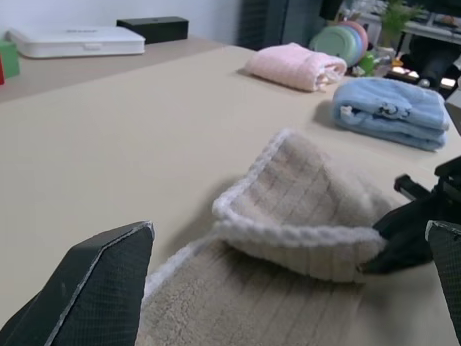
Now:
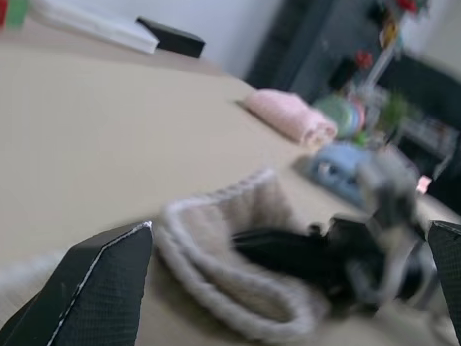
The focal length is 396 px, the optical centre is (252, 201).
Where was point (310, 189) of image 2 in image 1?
[339, 137]
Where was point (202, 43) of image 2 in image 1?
[185, 22]
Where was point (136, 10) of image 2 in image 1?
[113, 13]
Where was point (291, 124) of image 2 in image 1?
[299, 75]
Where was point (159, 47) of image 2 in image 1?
[147, 43]
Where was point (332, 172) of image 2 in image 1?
[356, 111]
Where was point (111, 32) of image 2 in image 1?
[98, 46]
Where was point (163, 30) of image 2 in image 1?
[144, 24]
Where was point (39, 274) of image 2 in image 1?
hidden
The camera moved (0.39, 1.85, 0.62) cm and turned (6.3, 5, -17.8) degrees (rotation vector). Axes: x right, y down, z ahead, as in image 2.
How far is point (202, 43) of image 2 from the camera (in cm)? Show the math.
In image 1: (185, 22)
Lens distortion: small
Corrected for the turn = (185, 22) rotated by (-6.3, -5, 17.8) degrees = (203, 53)
Disparity in y = 53 - 43 = 10 px
Pixels from centre = 53 - 201 = -148 px
Depth = (focal length * move down - pixels from centre * move ahead) / disparity = (396 * 1.85 - (-148) * 0.62) / 10 = (732.6 - (-91.76)) / 10 = 824.36 / 10 = 82.4 cm
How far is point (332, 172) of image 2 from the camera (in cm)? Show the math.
In image 1: (356, 111)
Lens distortion: small
Corrected for the turn = (356, 111) rotated by (-6.3, -5, 17.8) degrees = (334, 186)
Disparity in y = 186 - 172 = 14 px
Pixels from centre = 186 - 201 = -15 px
Depth = (focal length * move down - pixels from centre * move ahead) / disparity = (396 * 1.85 - (-15) * 0.62) / 14 = (732.6 - (-9.3)) / 14 = 741.9 / 14 = 53.0 cm
